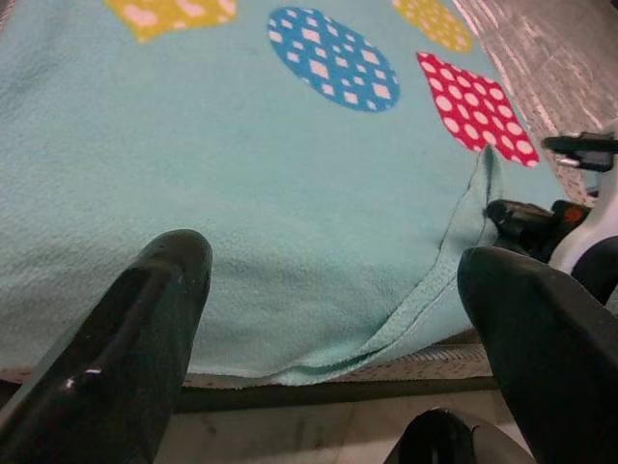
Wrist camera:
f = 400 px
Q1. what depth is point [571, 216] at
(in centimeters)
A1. 25.6 cm

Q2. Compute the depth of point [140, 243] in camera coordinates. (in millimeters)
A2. 174 mm

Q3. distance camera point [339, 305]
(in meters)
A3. 0.223 m

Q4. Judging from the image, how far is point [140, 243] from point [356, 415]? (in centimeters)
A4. 56.4 cm

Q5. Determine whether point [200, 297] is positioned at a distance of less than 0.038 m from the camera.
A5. No

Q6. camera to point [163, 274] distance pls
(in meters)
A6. 0.073 m

